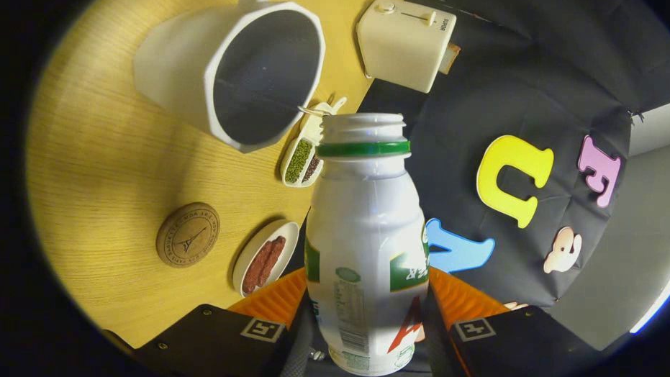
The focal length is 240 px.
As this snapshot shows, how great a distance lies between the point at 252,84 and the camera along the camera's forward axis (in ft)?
0.40

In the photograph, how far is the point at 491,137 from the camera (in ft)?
2.17

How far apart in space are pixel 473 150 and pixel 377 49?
1.718ft

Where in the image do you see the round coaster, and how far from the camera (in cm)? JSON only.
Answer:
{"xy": [188, 234], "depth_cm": 21.5}

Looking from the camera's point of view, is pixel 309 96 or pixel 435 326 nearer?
pixel 435 326

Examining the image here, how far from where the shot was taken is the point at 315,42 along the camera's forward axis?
0.10 meters

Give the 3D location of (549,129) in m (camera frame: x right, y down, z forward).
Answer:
(0.829, -0.258, 0.608)

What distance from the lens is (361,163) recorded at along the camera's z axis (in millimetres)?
85

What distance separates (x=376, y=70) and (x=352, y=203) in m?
0.48

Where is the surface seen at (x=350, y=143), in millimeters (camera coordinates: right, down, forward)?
(5, -19, 84)

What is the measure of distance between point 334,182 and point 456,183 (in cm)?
72.3

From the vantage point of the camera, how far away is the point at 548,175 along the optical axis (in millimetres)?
628

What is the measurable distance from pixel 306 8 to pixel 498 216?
0.86m

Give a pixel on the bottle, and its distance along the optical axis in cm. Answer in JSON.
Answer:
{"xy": [366, 244], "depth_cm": 8.4}

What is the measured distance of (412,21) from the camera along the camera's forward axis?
282mm

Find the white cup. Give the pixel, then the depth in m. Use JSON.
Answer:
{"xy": [237, 75], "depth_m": 0.115}

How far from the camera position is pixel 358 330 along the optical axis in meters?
0.09

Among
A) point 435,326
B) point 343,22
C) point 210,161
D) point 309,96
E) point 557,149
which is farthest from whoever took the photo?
point 557,149

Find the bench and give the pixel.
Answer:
(107, 143)

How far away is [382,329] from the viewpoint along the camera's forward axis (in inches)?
3.61
